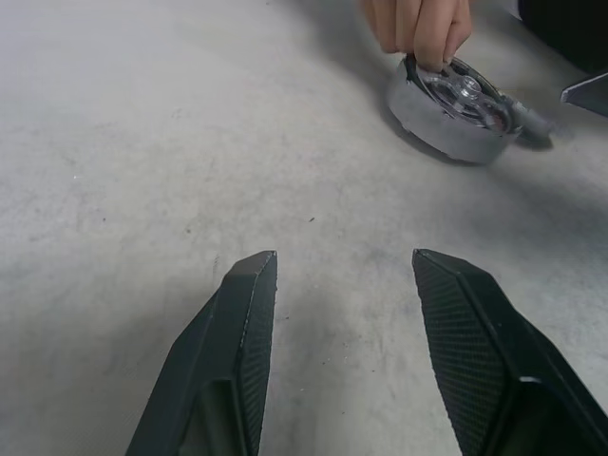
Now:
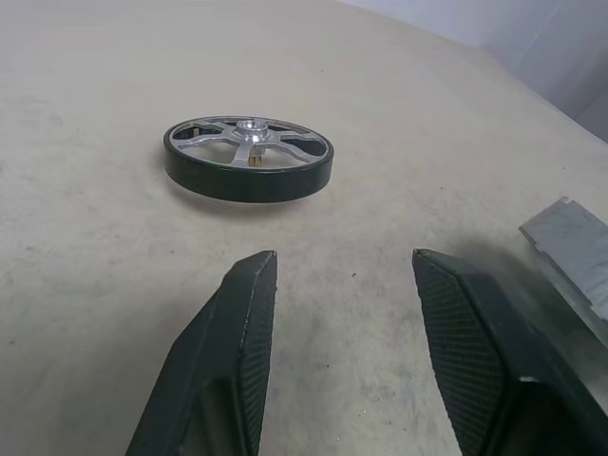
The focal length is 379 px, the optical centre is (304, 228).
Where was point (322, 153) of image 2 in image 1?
moved
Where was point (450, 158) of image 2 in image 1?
hidden
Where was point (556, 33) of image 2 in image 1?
out of view
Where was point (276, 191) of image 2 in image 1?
moved
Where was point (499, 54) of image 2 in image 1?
out of view
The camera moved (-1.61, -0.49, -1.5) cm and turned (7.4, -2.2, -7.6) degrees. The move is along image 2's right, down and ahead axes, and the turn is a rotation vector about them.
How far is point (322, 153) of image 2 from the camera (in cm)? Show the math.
Same point in image 1: it moved, so can't triangulate
Depth by eye ≈ 20.1 cm
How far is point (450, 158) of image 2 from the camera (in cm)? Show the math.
Same point in image 1: hidden, so can't triangulate
Depth by eye ≈ 30.5 cm
